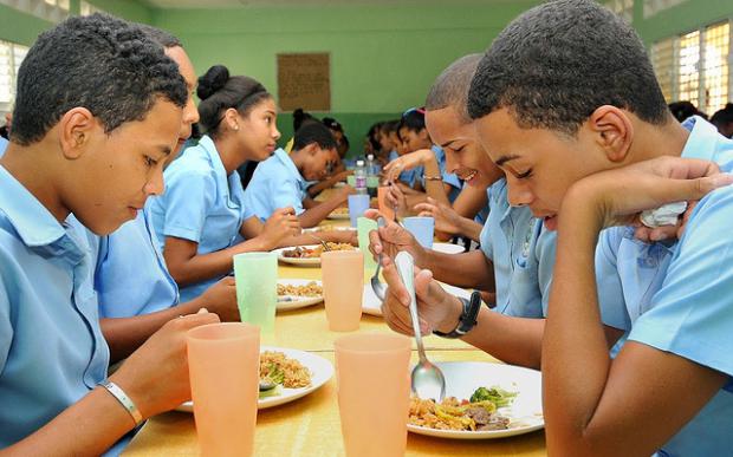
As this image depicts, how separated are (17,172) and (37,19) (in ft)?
19.5

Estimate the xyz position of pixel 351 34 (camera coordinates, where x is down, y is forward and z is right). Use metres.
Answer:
(-2.73, 9.96, -0.21)

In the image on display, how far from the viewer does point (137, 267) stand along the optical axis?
163cm

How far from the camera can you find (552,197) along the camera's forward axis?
1.00 m

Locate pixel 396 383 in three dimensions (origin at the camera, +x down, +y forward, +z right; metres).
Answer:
(0.17, 0.77, 0.03)

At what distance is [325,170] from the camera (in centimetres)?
491

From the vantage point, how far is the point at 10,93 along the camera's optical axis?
569 cm

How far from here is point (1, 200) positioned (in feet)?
3.31

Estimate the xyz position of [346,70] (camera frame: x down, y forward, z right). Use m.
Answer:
(-2.25, 10.07, -0.28)

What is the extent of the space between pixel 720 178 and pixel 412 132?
4.79m

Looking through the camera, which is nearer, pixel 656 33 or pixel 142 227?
pixel 142 227

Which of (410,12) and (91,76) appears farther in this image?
(410,12)

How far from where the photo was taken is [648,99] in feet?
3.16

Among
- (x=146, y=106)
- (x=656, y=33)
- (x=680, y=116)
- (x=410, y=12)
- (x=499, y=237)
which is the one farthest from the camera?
(x=410, y=12)

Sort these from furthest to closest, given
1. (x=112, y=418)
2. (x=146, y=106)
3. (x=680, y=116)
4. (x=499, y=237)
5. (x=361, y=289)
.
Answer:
1. (x=680, y=116)
2. (x=499, y=237)
3. (x=361, y=289)
4. (x=146, y=106)
5. (x=112, y=418)

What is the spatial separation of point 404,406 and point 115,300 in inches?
40.7

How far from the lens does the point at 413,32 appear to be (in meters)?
9.94

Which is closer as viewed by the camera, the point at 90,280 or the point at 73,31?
the point at 73,31

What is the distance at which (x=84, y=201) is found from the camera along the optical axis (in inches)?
42.2

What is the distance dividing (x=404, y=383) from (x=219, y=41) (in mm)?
9798

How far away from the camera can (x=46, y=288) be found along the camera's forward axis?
1.05 metres

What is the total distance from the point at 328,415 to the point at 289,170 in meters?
2.80

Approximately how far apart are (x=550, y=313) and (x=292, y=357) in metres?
0.49
